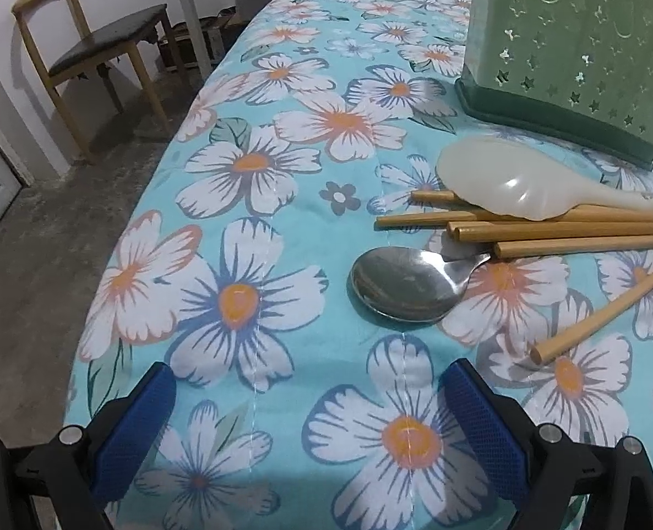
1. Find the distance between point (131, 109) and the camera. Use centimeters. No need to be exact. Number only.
115
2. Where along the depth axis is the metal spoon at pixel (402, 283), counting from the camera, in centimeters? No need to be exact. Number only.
12
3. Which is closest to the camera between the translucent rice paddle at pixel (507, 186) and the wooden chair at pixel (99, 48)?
translucent rice paddle
